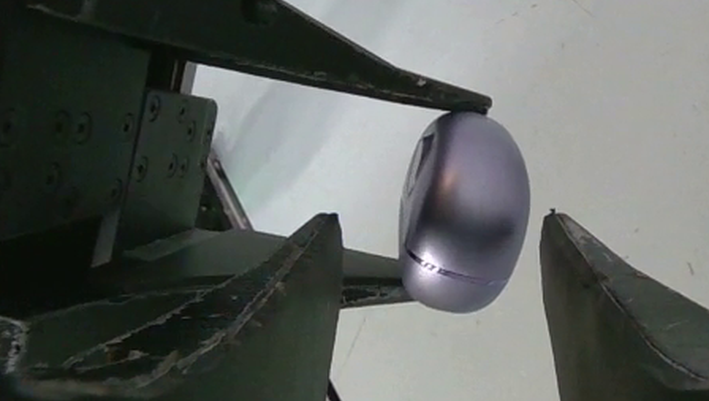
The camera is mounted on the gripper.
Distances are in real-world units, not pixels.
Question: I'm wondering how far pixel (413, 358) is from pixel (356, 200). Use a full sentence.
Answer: distance from pixel (356, 200) to pixel (413, 358) is roughly 126 millimeters

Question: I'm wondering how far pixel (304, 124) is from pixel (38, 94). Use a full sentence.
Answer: distance from pixel (38, 94) to pixel (304, 124) is roughly 452 millimeters

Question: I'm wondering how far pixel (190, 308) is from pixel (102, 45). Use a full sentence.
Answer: distance from pixel (102, 45) to pixel (190, 308) is roughly 70 millimeters

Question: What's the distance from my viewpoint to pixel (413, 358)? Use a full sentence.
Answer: The depth of pixel (413, 358) is 460 millimeters.

